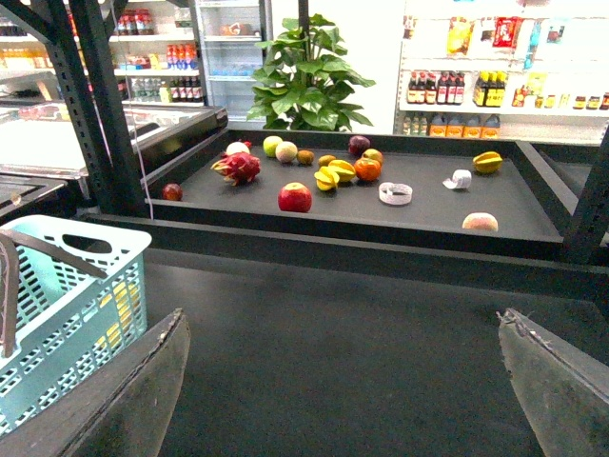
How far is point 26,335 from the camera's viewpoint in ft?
1.25

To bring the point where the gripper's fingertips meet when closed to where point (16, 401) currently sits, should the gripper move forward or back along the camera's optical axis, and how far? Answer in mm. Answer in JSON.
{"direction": "forward", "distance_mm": 307}

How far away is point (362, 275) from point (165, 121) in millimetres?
1004

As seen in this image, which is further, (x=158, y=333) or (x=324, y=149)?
(x=324, y=149)

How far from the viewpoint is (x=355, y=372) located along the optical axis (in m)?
0.60

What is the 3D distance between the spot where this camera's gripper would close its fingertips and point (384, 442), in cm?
49.0

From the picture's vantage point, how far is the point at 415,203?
1.10m

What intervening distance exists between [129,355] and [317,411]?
522 mm

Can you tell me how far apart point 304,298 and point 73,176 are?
0.67m

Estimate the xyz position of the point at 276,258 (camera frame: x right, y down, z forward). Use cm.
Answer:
(-6.4, 5.6, 84.9)

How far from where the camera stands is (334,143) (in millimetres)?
1522

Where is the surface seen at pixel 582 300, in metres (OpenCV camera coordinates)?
(0.539, 0.130, 0.728)

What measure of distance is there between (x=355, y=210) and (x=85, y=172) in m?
0.72

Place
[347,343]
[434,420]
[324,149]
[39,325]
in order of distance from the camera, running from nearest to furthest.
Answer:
[39,325]
[434,420]
[347,343]
[324,149]

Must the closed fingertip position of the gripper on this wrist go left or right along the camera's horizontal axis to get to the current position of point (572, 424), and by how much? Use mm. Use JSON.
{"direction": "right", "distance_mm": 46}

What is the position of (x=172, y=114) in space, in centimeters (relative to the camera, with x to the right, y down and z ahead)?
(-52.4, -46.9, 149.4)

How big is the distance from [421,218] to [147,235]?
28.28 inches

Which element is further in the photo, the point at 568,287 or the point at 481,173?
the point at 481,173

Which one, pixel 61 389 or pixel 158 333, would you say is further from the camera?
pixel 61 389

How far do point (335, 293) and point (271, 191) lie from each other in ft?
1.66

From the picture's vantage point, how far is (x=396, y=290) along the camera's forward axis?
0.76m

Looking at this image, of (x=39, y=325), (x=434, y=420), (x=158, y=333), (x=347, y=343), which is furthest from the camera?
(x=347, y=343)

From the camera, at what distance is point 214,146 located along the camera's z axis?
56.05 inches

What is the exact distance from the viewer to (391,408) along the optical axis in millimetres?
546

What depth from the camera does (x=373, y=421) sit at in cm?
52.9

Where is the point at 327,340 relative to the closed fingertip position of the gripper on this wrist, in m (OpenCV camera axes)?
(0.031, 0.163, 0.555)

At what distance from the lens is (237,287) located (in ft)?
2.57
